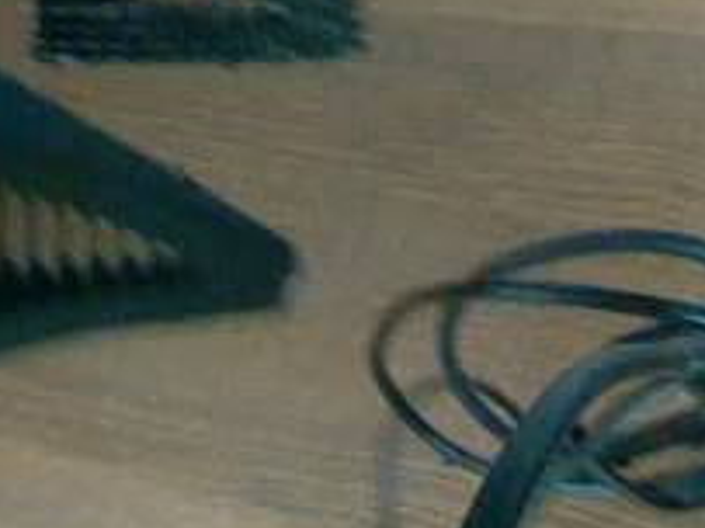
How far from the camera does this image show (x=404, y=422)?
0.545 meters

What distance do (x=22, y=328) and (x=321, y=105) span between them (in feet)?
1.470

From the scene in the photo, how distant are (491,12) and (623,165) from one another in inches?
4.69

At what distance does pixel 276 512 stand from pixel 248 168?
0.635ft

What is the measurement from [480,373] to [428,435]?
39mm

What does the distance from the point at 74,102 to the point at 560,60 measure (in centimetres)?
30.6

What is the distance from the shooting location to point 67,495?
2.017ft

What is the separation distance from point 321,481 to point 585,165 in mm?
202

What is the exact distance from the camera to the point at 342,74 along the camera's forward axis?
631mm

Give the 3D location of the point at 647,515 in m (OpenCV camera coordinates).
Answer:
(0.130, 0.111, 0.482)

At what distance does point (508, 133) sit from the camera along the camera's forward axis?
0.575m

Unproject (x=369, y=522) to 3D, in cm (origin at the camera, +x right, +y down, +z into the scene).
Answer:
(0.9, 12.5, 53.5)

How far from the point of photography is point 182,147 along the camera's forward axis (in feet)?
2.168

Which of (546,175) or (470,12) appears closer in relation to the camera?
(546,175)

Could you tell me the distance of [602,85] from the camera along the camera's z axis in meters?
0.562

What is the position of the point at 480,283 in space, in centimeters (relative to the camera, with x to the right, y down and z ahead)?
(6.4, 1.0, 55.3)

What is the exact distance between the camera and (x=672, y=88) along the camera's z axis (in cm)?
54.5

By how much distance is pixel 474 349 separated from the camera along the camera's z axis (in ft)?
1.781

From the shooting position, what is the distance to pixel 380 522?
1.748ft
